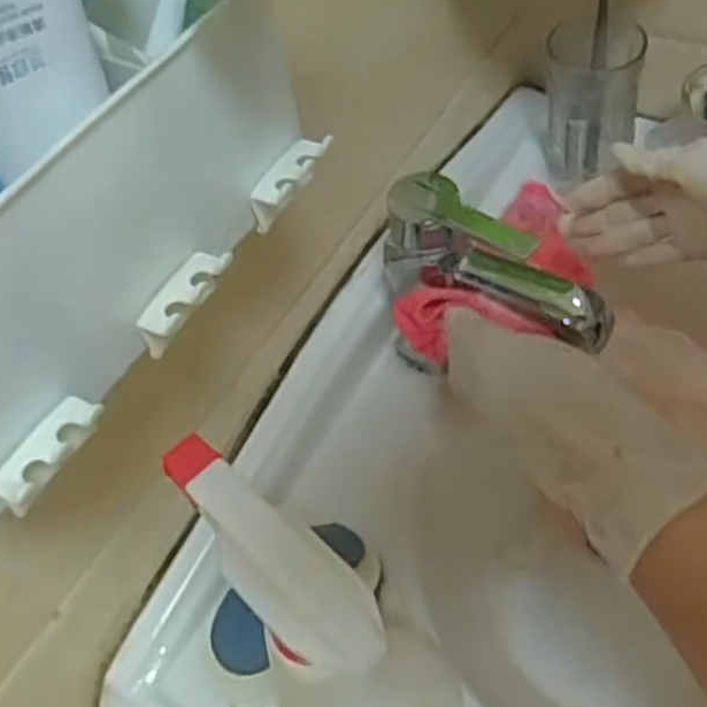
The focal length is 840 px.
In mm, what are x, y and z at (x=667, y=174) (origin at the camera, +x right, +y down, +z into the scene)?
(188, -108, 485)

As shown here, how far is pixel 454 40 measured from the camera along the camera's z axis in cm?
65.3

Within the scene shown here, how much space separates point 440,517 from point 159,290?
46.6 centimetres

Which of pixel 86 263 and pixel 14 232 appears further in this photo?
pixel 86 263

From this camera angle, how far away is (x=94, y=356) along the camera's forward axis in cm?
31.0

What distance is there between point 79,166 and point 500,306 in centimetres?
30.7

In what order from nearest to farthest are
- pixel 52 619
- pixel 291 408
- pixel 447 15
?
pixel 52 619
pixel 291 408
pixel 447 15

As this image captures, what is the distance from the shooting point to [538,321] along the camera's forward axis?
20.01 inches

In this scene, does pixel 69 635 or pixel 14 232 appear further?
pixel 69 635

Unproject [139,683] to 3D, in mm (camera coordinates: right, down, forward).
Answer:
(-124, 190, 515)

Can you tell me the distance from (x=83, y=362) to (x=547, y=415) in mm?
227

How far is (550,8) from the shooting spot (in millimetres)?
726

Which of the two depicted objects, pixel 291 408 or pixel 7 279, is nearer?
pixel 7 279

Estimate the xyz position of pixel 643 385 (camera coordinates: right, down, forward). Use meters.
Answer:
(0.219, 0.023, 0.628)

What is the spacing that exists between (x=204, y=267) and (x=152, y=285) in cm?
2.1

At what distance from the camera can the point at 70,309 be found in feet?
0.961

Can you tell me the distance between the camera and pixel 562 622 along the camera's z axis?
2.129 ft

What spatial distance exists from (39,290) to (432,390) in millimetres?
357

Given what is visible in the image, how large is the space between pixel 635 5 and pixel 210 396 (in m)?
0.455

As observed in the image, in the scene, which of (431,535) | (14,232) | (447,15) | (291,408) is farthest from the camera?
(431,535)

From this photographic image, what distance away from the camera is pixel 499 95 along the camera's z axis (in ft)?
2.420

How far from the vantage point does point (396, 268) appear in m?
0.568

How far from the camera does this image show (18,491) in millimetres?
275
